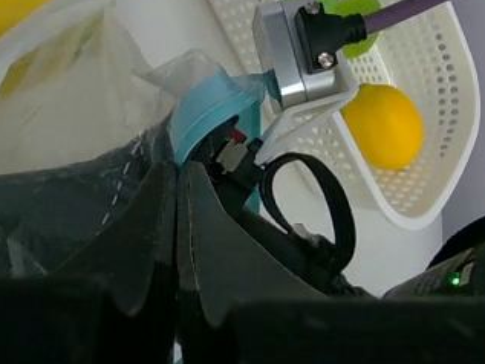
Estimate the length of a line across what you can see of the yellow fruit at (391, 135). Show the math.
True size ≈ 8.5 cm
Edge pixels: (366, 85), (406, 165)
Size in the image = sqrt((406 - 366)^2 + (165 - 85)^2) = 89 px
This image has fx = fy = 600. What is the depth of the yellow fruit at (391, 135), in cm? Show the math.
Depth = focal length * true size / size in the image = 600 * 8.5 / 89 = 57.3 cm
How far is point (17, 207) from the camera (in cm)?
20.2
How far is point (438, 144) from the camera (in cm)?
59.2
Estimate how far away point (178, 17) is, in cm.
46.9
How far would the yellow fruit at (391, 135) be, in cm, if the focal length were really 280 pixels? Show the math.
Depth = focal length * true size / size in the image = 280 * 8.5 / 89 = 26.7 cm
